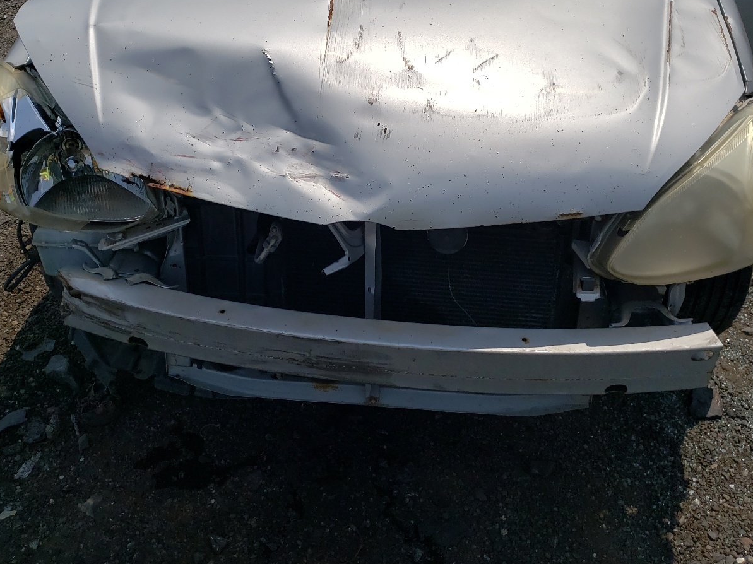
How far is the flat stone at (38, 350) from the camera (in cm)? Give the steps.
Edge pixels: (22, 359), (55, 341)
True size ≈ 10.1 cm
Size in the image = √((55 - 22)² + (359 - 341)²) = 38 px
Focal length ≈ 760 px
Distance = focal length · true size / size in the image = 760 · 10.1 / 38 = 202.0 cm
